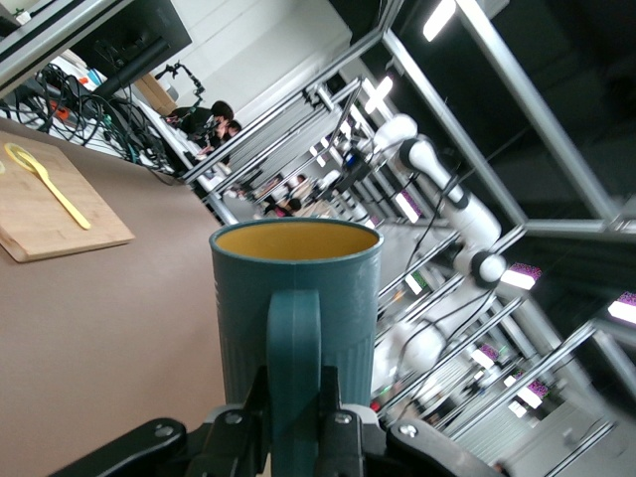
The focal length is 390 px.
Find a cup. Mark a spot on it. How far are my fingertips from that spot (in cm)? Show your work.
Where the fingertips would meet: at (296, 388), depth ≈ 16.4 cm
Cup: at (296, 278), depth ≈ 14.3 cm
Ahead = object depth - fingertip depth = 14.3 - 16.4 = -2.1 cm
Right of the fingertips ≈ 0.1 cm
Down from the fingertips ≈ -4.9 cm
Total distance = sqrt(ahead^2 + right^2 + down^2) = sqrt((-2.1)^2 + 0.1^2 + (-4.9)^2) = 5.3 cm
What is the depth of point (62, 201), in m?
0.635
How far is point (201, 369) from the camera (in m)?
0.699
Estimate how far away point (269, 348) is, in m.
0.124
